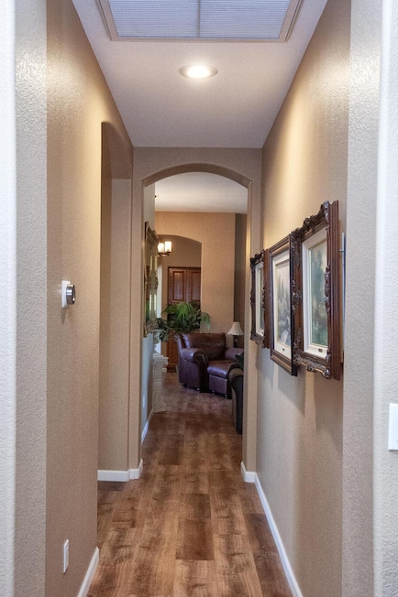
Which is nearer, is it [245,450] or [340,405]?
[340,405]

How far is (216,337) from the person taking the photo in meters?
9.14

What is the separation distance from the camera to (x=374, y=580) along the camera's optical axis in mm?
1286

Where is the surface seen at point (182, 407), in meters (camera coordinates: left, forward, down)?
(0.22, 7.59, 1.51)

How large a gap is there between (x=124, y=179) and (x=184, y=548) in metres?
2.79

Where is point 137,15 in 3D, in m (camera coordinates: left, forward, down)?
(0.26, 2.34, -1.18)

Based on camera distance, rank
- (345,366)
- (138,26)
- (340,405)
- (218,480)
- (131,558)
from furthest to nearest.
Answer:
1. (218,480)
2. (131,558)
3. (138,26)
4. (340,405)
5. (345,366)

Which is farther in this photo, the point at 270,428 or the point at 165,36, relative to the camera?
the point at 270,428

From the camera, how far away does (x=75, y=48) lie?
2.31 metres

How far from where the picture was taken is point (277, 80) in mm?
3054

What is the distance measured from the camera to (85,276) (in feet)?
8.29

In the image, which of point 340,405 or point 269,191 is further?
point 269,191

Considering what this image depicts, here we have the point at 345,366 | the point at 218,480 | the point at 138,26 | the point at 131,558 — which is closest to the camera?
the point at 345,366

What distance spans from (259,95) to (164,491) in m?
2.89

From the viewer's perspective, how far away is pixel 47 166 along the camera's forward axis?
5.81 feet

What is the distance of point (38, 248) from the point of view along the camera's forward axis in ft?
4.89

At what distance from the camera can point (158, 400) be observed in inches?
290

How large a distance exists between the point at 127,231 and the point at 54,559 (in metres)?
2.90

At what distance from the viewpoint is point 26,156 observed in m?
1.39

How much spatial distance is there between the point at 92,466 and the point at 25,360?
5.21ft

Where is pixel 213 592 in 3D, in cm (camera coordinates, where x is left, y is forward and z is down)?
(-7, 275, 147)

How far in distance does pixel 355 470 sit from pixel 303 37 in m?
1.97

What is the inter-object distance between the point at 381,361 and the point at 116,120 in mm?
2651
